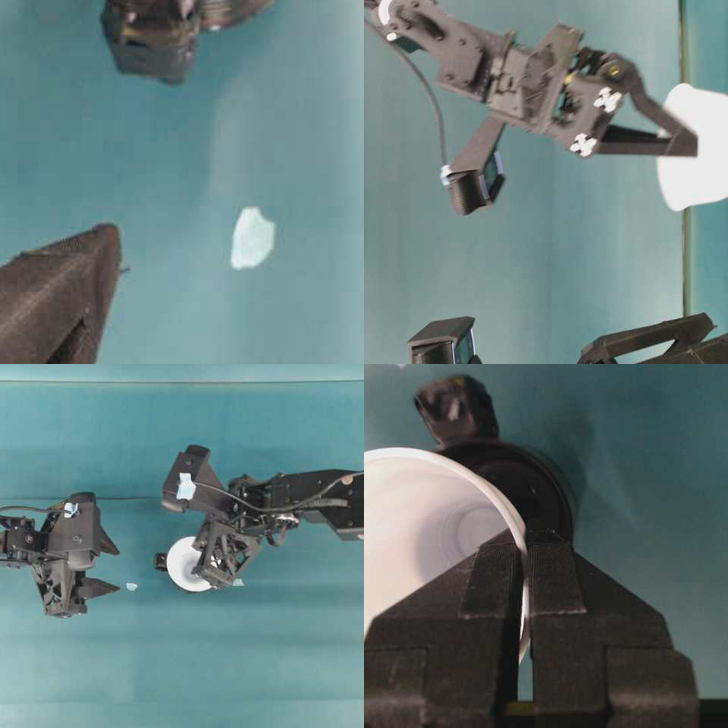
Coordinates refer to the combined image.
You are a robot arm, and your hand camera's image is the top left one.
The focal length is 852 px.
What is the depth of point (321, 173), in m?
0.262
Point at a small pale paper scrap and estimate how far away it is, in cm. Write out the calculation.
Location: (252, 237)
Edge pixels: (253, 206), (253, 268)
Apparent span = 268 - 206 = 62 px
Actual span ≈ 1.9 cm
Depth = focal length × actual span / apparent span = 852 × 1.9 / 62 = 26.1 cm
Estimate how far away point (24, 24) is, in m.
0.264
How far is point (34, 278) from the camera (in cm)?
12.4
